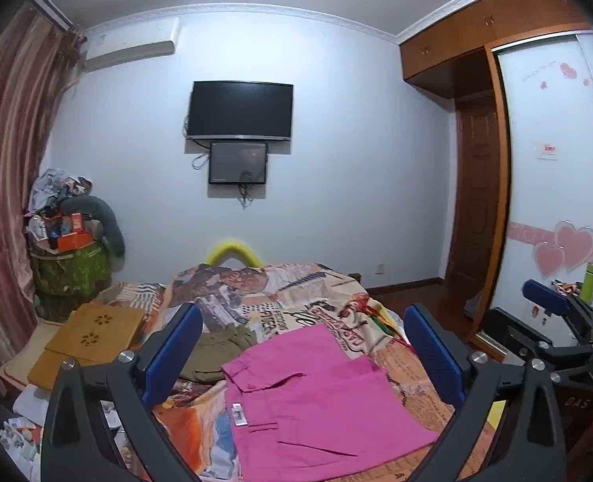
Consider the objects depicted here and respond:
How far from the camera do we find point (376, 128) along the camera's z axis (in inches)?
71.95

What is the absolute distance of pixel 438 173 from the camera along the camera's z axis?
2104 millimetres

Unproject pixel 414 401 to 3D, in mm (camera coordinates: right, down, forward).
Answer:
(258, 358, 404)

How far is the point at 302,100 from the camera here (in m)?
1.63

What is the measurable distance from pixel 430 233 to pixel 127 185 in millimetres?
2755

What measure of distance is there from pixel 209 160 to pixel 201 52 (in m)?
0.91

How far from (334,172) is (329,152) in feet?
0.53

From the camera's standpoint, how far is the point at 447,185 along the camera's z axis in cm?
216.9

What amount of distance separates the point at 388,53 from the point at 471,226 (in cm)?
187.0

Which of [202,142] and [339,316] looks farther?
[202,142]

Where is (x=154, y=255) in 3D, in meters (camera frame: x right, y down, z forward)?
(-1.066, 0.110, 1.603)

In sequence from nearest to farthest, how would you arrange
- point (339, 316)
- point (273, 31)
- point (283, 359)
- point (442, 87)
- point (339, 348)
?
point (283, 359) < point (339, 348) < point (339, 316) < point (273, 31) < point (442, 87)

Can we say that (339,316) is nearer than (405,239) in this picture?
Yes

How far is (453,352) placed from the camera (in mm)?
73

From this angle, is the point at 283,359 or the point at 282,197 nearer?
the point at 283,359

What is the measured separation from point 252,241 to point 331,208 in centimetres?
66.6

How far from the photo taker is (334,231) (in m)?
1.94

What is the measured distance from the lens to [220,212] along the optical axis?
1678mm

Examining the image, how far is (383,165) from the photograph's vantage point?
1923 millimetres

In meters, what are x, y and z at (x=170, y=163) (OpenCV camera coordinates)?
(-0.899, -0.547, 1.505)

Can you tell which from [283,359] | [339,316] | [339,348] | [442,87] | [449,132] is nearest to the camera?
[283,359]

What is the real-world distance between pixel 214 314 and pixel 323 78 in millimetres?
1820

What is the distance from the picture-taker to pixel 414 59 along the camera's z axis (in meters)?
1.54
